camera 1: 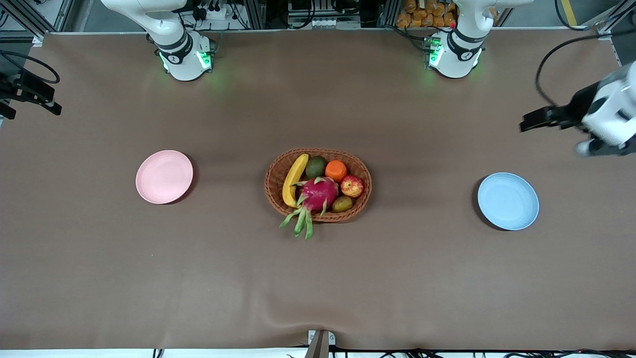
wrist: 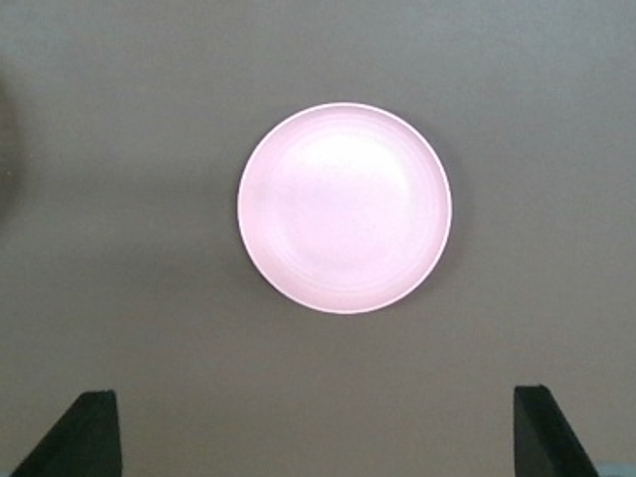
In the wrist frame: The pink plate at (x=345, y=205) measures 0.198 metres across.
